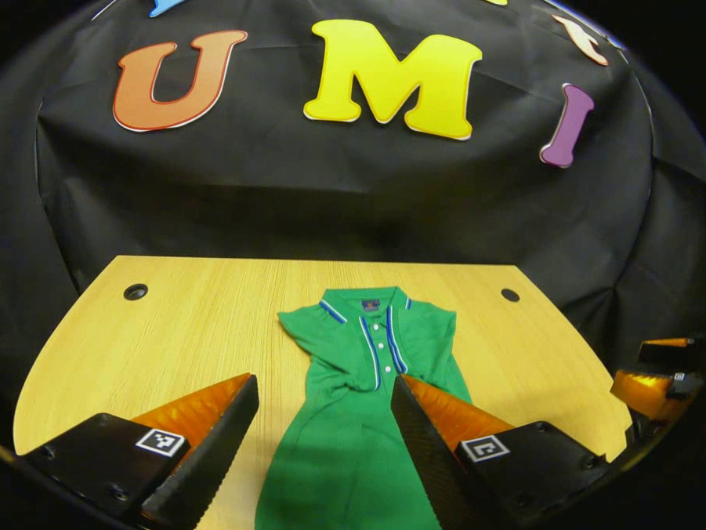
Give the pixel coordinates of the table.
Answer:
(164, 321)
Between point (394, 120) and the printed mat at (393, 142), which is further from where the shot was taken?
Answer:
no printed mat in view
